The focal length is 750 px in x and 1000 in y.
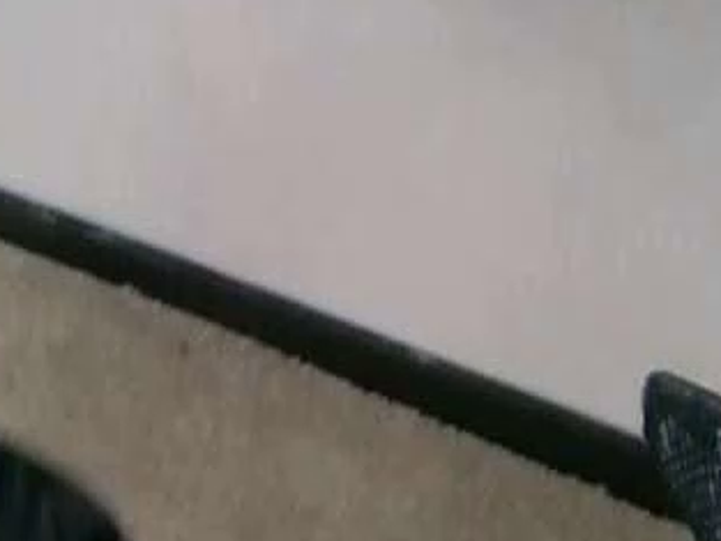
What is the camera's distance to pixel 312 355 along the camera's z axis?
0.66m

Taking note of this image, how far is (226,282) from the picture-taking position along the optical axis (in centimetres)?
65.0

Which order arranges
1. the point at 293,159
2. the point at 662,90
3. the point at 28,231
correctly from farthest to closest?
the point at 28,231
the point at 293,159
the point at 662,90

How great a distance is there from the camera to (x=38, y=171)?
655 millimetres

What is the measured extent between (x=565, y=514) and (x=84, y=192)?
1.487 feet

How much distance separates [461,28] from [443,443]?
0.28 meters

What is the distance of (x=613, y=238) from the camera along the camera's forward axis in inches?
19.75

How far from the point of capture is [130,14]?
20.86 inches

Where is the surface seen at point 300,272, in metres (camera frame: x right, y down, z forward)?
(-0.051, 0.002, 0.616)

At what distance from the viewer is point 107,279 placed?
2.285 feet

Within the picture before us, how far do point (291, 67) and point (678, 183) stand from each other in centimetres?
23.7

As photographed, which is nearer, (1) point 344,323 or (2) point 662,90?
(2) point 662,90

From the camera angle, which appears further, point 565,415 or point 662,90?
point 565,415

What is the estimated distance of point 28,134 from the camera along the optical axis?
2.078ft

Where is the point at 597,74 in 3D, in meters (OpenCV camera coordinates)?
(0.126, -0.079, 0.448)

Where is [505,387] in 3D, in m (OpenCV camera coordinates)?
(0.109, 0.069, 0.605)

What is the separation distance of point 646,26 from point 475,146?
0.358 ft

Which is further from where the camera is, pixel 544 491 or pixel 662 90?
pixel 544 491

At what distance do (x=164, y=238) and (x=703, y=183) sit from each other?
1.333 feet

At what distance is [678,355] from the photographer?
1.745ft

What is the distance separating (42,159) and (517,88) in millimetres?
413

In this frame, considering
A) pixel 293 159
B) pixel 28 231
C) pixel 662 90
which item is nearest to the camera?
pixel 662 90

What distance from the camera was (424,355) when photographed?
0.62 metres
